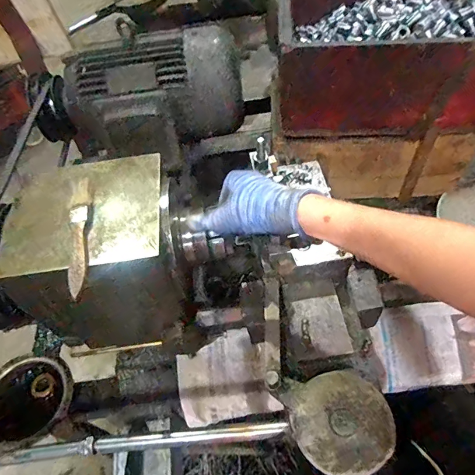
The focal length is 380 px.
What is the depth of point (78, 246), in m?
0.391
